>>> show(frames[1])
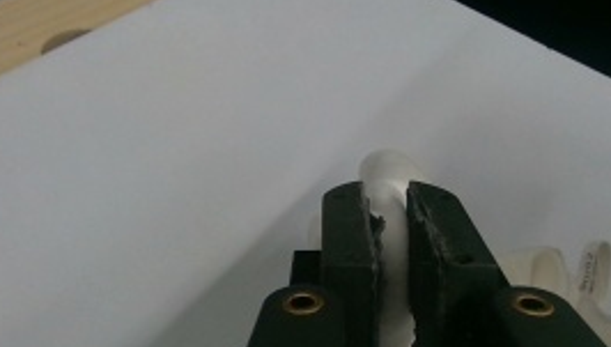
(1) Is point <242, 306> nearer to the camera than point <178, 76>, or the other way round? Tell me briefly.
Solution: Looks like point <242, 306>.
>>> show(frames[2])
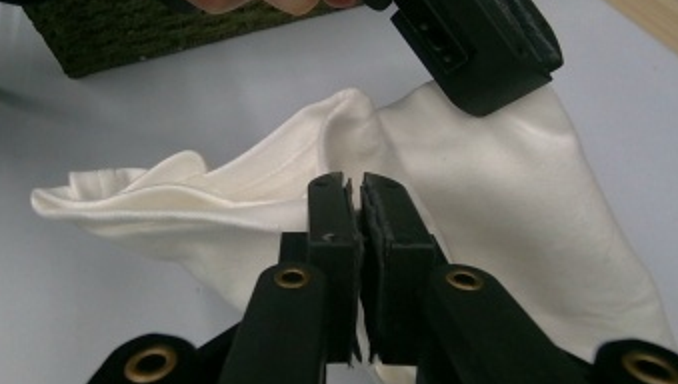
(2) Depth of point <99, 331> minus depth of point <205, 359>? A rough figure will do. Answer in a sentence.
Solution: Point <99, 331> is farther by 16 cm.
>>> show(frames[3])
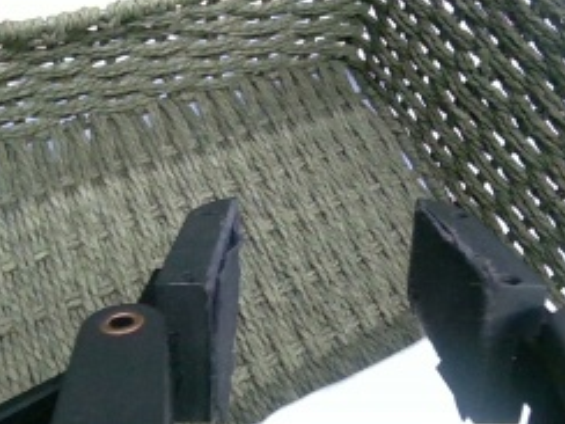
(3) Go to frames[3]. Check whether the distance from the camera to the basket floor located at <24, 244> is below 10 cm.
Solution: no
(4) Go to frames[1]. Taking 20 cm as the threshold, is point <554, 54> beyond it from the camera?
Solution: yes
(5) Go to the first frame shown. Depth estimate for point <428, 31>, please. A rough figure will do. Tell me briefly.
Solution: Depth: 40 cm.
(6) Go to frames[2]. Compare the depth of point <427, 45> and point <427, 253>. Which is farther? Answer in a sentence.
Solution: Point <427, 45> is deeper.
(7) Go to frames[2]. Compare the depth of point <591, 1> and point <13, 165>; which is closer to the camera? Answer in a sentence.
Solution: It's point <13, 165>.
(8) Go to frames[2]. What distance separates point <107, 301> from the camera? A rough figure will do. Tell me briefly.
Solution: About 23 cm.
